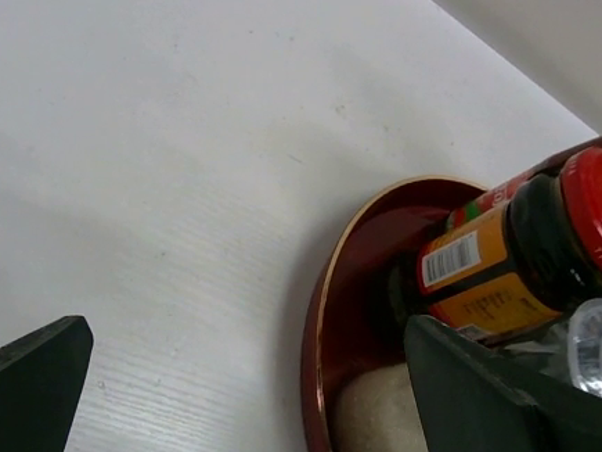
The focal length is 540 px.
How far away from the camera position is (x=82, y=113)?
0.862 feet

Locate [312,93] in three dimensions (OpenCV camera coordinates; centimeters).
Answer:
(0.7, -8.8, 37.1)

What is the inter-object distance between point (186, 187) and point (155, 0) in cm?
12.4

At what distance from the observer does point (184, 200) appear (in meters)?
0.276

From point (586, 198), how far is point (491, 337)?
0.087 meters

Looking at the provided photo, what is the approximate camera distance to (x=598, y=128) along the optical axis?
0.664 meters

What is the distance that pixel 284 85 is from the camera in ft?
1.176

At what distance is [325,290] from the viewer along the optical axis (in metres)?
0.269

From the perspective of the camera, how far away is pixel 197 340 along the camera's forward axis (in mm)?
247

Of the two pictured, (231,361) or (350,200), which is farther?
(350,200)

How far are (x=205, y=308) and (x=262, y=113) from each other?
0.445 ft

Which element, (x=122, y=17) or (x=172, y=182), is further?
(x=122, y=17)

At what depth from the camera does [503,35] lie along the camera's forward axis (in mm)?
586

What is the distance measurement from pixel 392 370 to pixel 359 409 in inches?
0.97

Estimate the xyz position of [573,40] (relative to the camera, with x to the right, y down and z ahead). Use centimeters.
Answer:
(27.7, -18.7, 58.3)

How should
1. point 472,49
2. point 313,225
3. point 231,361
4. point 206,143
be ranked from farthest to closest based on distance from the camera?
point 472,49, point 313,225, point 206,143, point 231,361

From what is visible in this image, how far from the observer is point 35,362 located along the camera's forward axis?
0.360ft

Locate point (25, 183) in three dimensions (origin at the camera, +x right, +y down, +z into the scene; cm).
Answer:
(-12.1, -1.9, 23.1)

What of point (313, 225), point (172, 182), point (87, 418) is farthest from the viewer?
point (313, 225)

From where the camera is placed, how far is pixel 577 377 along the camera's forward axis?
17.1 cm

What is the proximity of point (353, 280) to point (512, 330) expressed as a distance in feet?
0.299

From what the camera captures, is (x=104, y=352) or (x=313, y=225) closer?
(x=104, y=352)
